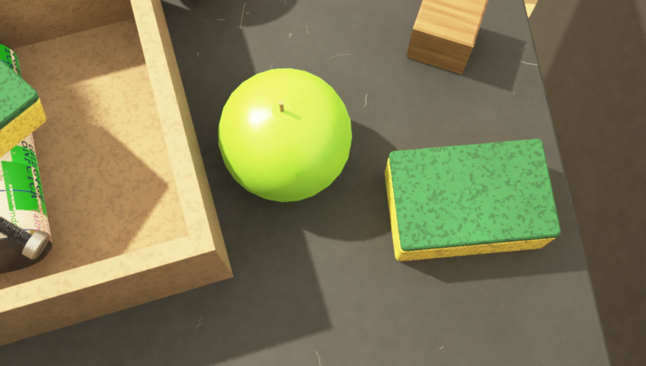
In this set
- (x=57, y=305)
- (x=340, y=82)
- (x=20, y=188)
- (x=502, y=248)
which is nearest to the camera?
(x=57, y=305)

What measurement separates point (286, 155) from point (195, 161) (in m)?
0.051

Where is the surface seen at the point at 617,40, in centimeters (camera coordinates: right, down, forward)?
(38.8, -18.8, 91.1)

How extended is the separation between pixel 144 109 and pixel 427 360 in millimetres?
236

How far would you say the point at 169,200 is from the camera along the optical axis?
0.427m

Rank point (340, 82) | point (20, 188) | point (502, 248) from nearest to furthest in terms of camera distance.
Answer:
point (20, 188), point (502, 248), point (340, 82)

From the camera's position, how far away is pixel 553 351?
40.2 centimetres

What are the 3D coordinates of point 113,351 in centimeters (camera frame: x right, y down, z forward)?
(-12.2, 9.8, 40.1)

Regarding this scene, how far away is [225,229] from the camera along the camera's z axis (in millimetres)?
424

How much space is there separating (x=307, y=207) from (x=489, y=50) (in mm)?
163

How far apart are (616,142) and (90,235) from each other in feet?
2.496

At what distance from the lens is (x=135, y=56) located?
0.458 metres

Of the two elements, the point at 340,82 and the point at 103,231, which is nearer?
the point at 103,231

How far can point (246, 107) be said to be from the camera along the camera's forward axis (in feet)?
1.233

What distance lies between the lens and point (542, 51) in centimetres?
117.9

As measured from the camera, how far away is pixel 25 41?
17.92 inches

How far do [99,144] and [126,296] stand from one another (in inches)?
4.29

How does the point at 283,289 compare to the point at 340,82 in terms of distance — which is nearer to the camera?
the point at 283,289

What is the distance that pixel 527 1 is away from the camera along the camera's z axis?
131.5 centimetres

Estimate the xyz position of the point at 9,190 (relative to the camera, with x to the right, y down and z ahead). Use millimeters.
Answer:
(-172, 4, 379)

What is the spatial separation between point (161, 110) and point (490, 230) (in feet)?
0.632

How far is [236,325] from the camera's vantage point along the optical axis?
0.406 meters
